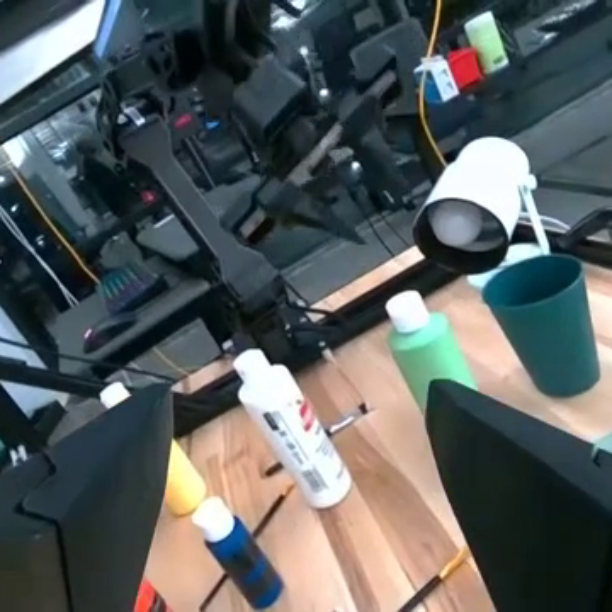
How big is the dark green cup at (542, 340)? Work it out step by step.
True span ≈ 12.4 cm
Edges: (528, 258), (552, 395)
Span in the image = sqrt((552 - 528)^2 + (395 - 258)^2) = 139 px
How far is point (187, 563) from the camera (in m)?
0.539
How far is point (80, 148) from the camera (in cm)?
360.8
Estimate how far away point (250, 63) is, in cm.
43.5
